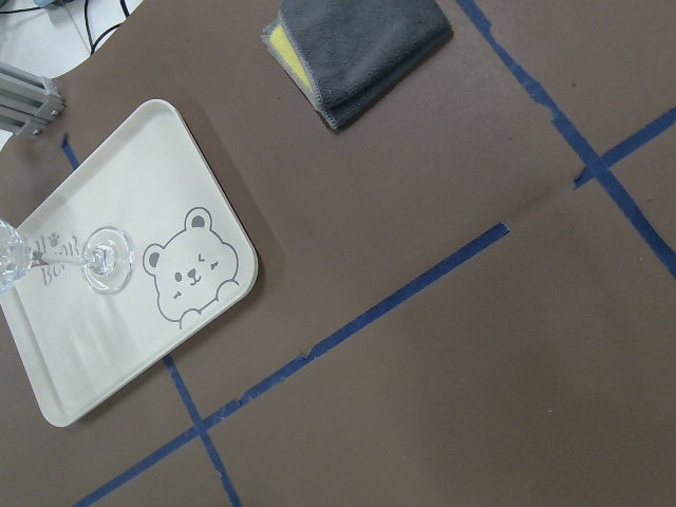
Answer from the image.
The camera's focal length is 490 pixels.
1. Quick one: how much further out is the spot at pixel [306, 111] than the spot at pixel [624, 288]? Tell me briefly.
Roughly 3.9 in farther from the camera.
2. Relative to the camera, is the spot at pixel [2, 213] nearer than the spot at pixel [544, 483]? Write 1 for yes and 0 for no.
0
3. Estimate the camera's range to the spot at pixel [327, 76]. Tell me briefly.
I'd say 15.7 in.
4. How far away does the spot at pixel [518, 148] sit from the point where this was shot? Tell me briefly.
Looks like 14.0 in.
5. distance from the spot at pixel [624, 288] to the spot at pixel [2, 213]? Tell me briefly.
About 25.3 in apart.
